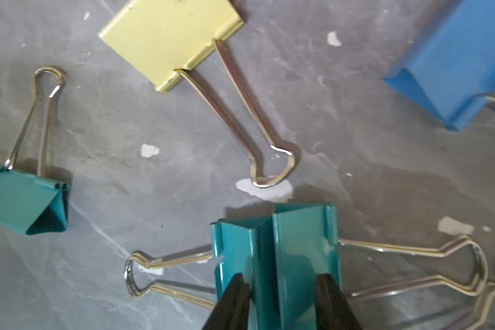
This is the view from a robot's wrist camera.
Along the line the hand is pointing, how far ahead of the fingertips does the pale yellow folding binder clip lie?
approximately 57mm
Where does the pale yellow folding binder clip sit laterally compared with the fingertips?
left by 44mm
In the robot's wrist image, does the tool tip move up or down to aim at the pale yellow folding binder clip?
up
